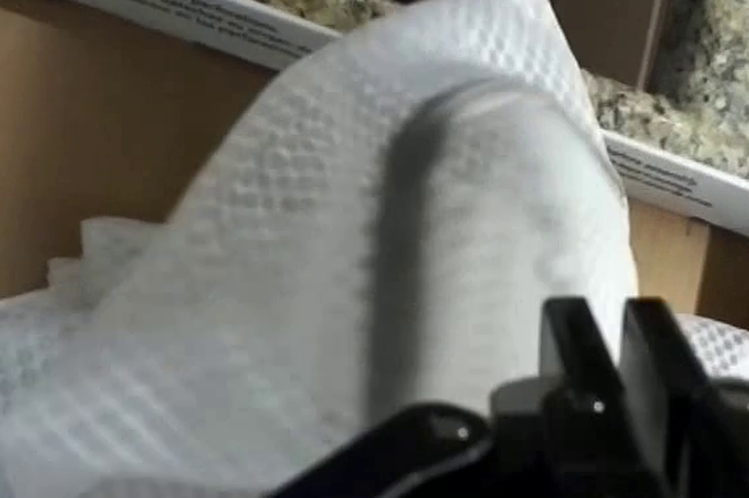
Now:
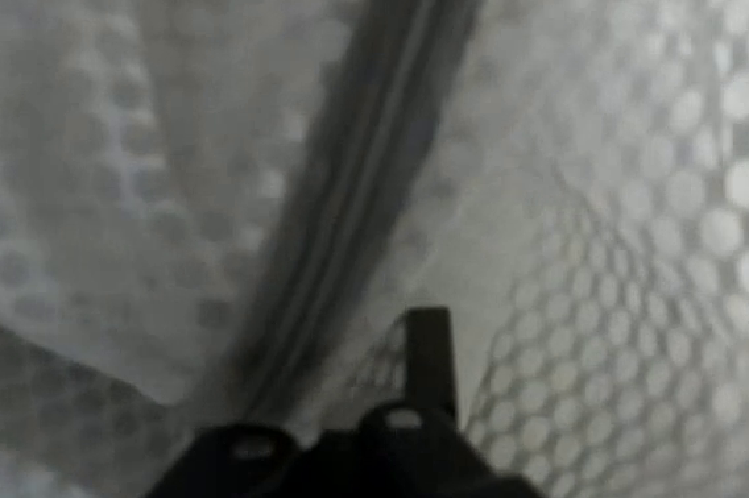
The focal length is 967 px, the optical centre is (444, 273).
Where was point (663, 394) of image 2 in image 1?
hidden
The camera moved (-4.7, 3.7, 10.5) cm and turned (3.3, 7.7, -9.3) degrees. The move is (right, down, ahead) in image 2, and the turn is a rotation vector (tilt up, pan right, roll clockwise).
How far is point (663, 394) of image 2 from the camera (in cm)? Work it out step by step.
Same point in image 1: hidden, so can't triangulate
Depth ≈ 12.3 cm
